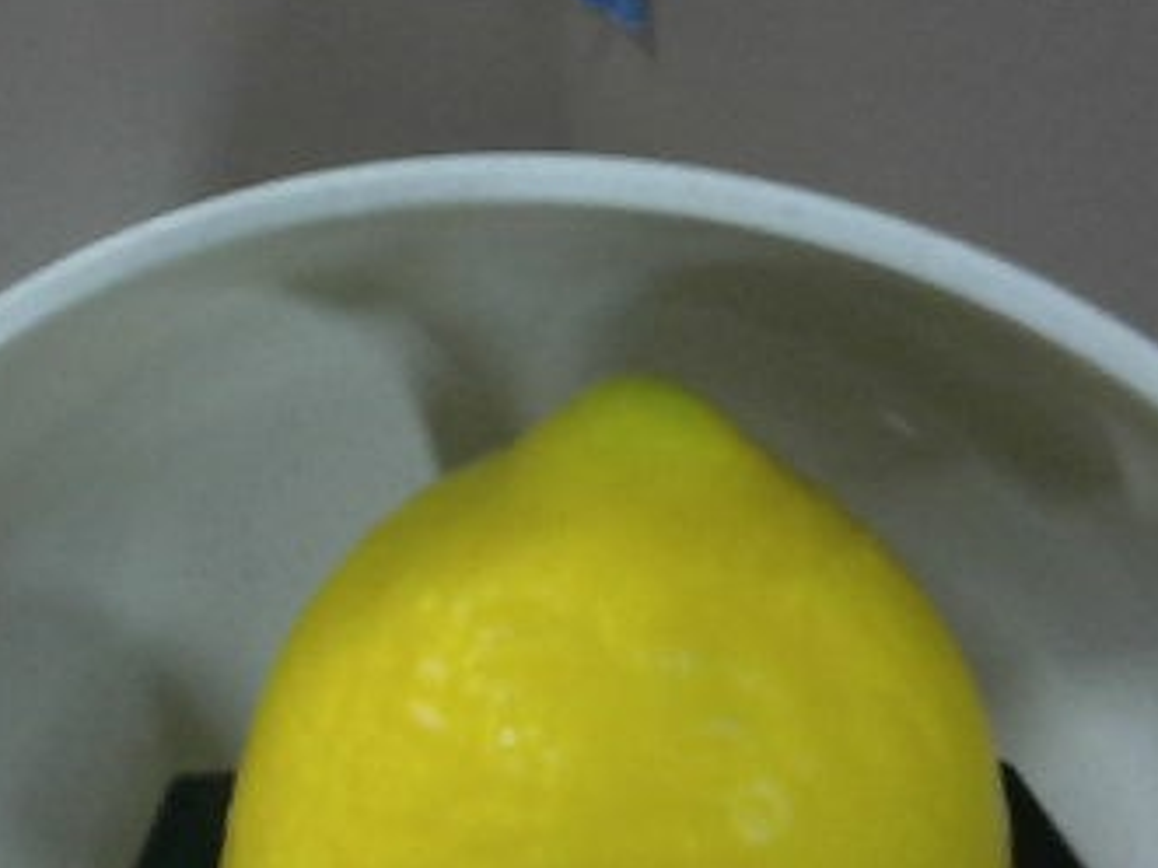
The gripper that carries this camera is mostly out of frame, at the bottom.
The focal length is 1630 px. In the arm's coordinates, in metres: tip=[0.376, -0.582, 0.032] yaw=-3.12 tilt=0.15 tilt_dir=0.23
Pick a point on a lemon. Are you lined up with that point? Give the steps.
Lemon: pixel (617, 799)
Where the gripper would land: (609, 693)
Error right in the image ≈ 0.005 m
Error up in the image ≈ 0.022 m (as if seen from straight overhead; perspective puts the point's pixel below the landing spot)
Image right, in the arm's axes = (cos(yaw), sin(yaw)) = (cos(-3.12), sin(-3.12)) = (-1.000, -0.022)
Image up, in the arm's axes = (-sin(yaw), cos(yaw)) = (0.022, -1.000)
Move = error right × image right + error up × image up = 0.005 × (-1.000, -0.022) + 0.022 × (0.022, -1.000) = (-0.005, -0.022) m
Goal = tip + move = (0.376, -0.582) + (-0.005, -0.022) = (0.371, -0.604) m
Distance to move = √((-0.005)² + (-0.022)²) = 0.023 m
Lined up (within 0.02 m)? 0.023 ≥ 0.02, so no
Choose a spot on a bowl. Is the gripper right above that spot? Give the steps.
Bowl: pixel (12, 600)
Where the gripper would land: (609, 693)
Error right in the image ≈ -0.059 m
Error up in the image ≈ 0.023 m
Image right, in the arm's axes = (cos(yaw), sin(yaw)) = (cos(-3.12), sin(-3.12)) = (-1.000, -0.022)
Image up, in the arm's axes = (-sin(yaw), cos(yaw)) = (0.022, -1.000)
Move = error right × image right + error up × image up = -0.059 × (-1.000, -0.022) + 0.023 × (0.022, -1.000) = (0.060, -0.022) m
Goal = tip + move = (0.376, -0.582) + (0.060, -0.022) = (0.436, -0.604) m
Distance to move = √(0.060² + (-0.022)²) = 0.064 m
Lined up (within 0.02 m)? 0.064 ≥ 0.02, so no
